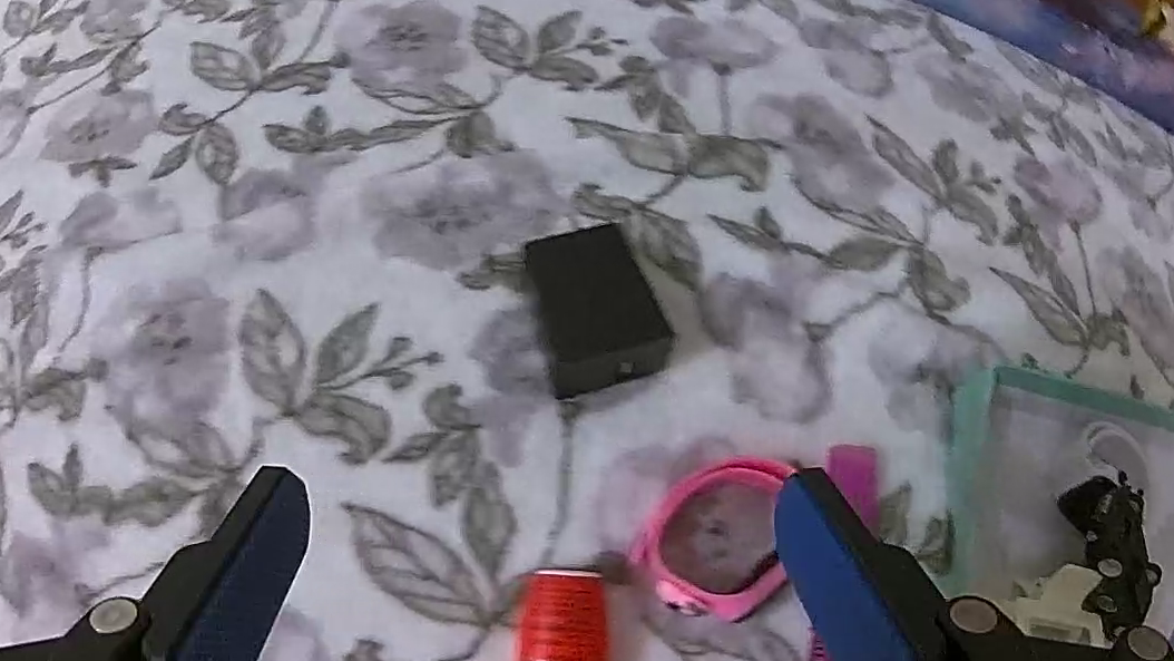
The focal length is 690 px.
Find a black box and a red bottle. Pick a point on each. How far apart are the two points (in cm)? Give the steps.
Black box: at (597, 326), depth: about 22.4 cm
Red bottle: at (566, 649), depth: about 18.4 cm
Offset in the image plane: about 9.6 cm
Depth offset = 22.4 - 18.4 = 4.0 cm
Total distance = sqrt(offset in the image plane^2 + depth offset^2) = sqrt(9.6^2 + 4.0^2) = 10.4 cm
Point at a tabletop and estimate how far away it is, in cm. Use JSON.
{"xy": [274, 242], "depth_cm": 25.9}
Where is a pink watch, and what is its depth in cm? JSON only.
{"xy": [714, 548], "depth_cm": 21.6}
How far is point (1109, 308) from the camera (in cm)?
26.3
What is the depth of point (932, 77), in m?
0.328
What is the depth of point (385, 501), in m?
0.222
